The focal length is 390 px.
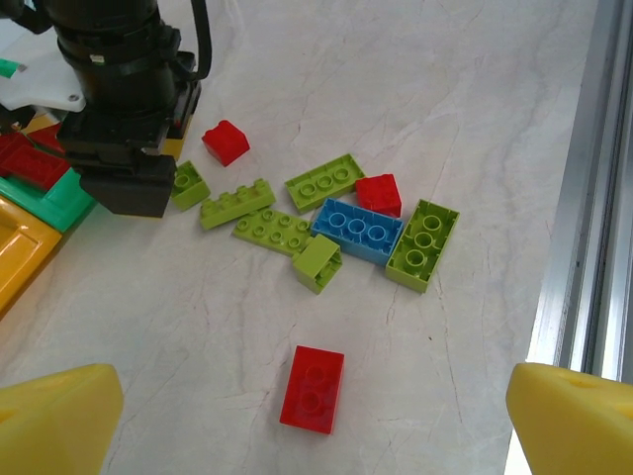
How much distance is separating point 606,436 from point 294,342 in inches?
8.94

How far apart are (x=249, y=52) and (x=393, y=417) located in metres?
0.411

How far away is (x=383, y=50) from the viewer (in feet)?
1.389

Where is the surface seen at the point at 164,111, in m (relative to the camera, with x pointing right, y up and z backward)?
(-0.094, 0.082, -0.249)

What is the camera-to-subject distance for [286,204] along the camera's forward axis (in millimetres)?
339

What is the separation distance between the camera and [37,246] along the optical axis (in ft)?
1.024

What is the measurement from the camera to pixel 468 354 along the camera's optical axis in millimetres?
258

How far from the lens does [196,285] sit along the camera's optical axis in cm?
31.2

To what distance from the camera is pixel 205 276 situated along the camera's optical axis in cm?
31.5

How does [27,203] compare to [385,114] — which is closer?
[27,203]

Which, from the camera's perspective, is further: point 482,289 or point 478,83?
point 478,83

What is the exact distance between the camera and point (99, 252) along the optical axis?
0.342 m

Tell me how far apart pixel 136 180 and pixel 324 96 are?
0.219 m

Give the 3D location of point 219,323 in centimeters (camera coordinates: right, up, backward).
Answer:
(-7.0, -6.4, -29.4)

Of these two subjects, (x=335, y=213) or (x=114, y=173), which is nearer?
(x=114, y=173)

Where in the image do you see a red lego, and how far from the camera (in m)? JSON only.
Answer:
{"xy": [313, 389], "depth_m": 0.241}

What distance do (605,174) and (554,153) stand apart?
0.042 m

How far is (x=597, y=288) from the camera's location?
10.86 inches
